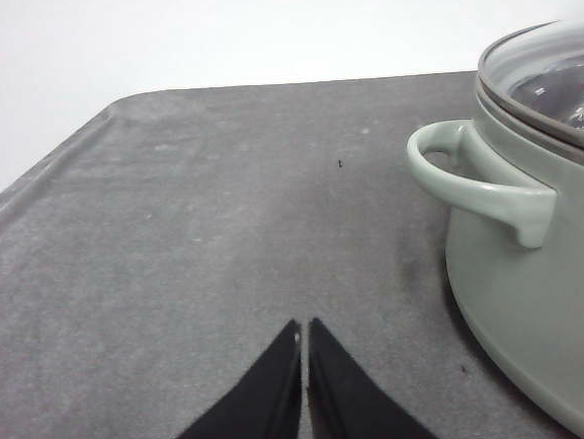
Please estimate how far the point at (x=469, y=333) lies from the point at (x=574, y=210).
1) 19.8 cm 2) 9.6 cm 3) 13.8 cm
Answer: 3
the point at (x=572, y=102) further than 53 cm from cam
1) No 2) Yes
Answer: 1
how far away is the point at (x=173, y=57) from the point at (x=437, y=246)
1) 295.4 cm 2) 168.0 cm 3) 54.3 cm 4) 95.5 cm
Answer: 3
